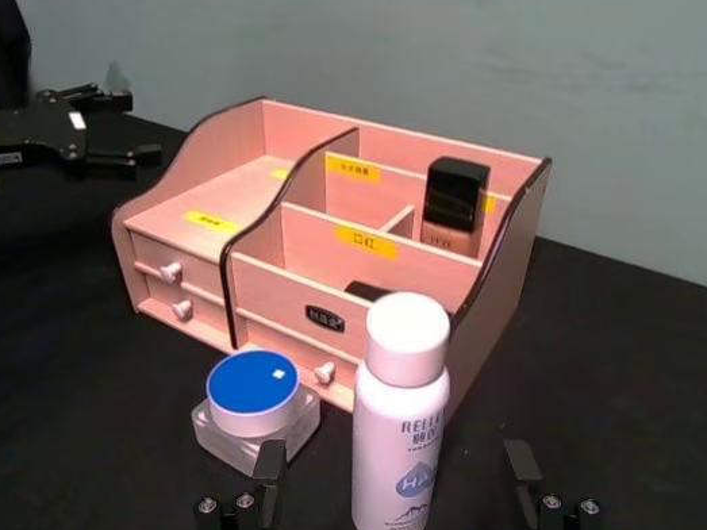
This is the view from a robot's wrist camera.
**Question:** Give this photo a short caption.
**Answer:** Desktop organizer with toiletries

**Question:** What's the z-distance of the tiered storage box located at (295,237) from the camera, in cm? Return JSON.
**Answer:** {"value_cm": 40.5}

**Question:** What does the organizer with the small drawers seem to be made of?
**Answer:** Wood or wood-like board

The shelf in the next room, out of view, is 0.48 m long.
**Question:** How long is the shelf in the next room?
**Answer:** 0.48 m

**Question:** Please compare the spot at pixel (652,290) and the white cap located at (407,340) and say which is nearer to the camera. Return JSON.
**Answer:** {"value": "white cap located at (407,340)"}

**Question:** From where the camera is, is the spot at pixel (652,262) the more distant one compared to the blue lid located at (253,403)? Return JSON.
**Answer:** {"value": true}

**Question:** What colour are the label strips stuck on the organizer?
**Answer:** Yellow

